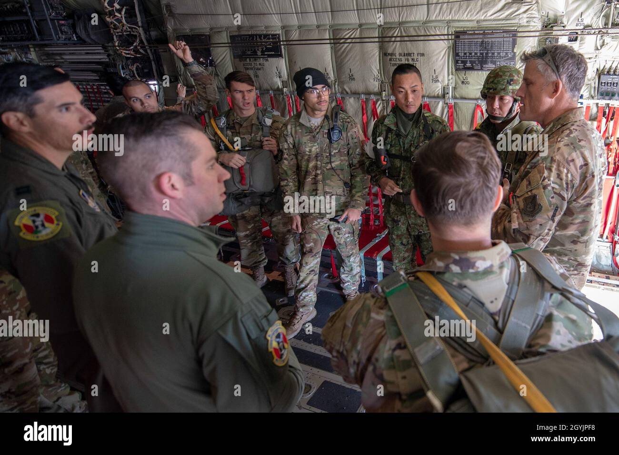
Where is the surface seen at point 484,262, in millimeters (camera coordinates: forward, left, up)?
(1211, -566, -114)

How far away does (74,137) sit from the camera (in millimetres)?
2041

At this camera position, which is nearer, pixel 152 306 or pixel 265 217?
pixel 152 306

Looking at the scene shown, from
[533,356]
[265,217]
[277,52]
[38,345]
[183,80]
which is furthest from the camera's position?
[183,80]

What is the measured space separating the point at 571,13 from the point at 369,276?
11.0ft

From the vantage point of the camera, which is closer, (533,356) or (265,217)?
(533,356)

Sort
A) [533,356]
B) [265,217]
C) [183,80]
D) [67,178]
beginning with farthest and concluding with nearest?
[183,80], [265,217], [67,178], [533,356]

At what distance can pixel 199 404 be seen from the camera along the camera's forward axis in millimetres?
1299

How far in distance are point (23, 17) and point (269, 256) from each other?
7.27 meters

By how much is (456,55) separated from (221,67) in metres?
3.78

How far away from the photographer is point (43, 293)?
1769 millimetres

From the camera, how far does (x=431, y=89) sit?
15.3 ft

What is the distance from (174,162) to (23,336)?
2.14 metres

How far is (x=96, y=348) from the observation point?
1.32 metres

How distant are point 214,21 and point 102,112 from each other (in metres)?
2.70

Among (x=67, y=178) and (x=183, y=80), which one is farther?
(x=183, y=80)

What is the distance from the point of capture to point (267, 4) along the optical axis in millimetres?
5480

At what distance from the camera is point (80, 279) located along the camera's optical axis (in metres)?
1.33

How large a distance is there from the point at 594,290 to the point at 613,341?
11.1 feet

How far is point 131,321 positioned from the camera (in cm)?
120

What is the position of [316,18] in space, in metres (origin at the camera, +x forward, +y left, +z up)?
(5.20, -0.10, 2.89)

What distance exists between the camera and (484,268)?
121 cm

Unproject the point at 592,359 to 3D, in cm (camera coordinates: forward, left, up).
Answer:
(100, -75, -35)
